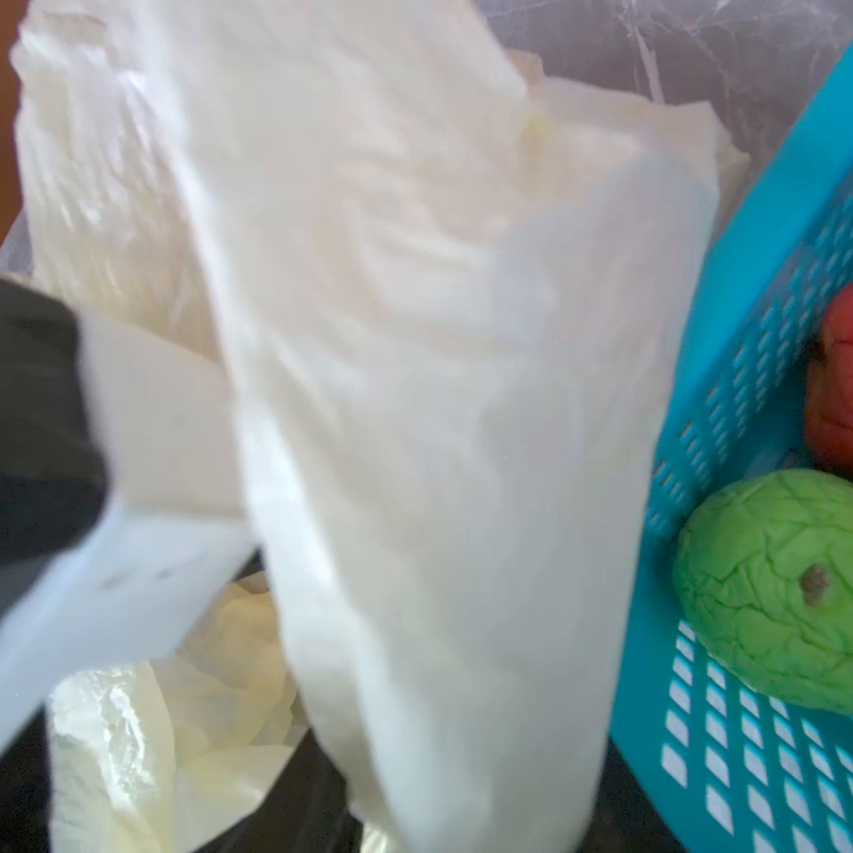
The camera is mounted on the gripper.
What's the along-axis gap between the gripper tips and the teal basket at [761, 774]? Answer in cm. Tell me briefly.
Approx. 0.7 centimetres.
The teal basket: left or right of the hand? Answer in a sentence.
The answer is right.
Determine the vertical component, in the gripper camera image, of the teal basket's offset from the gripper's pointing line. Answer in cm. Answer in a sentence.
Offset is 3.8 centimetres down.
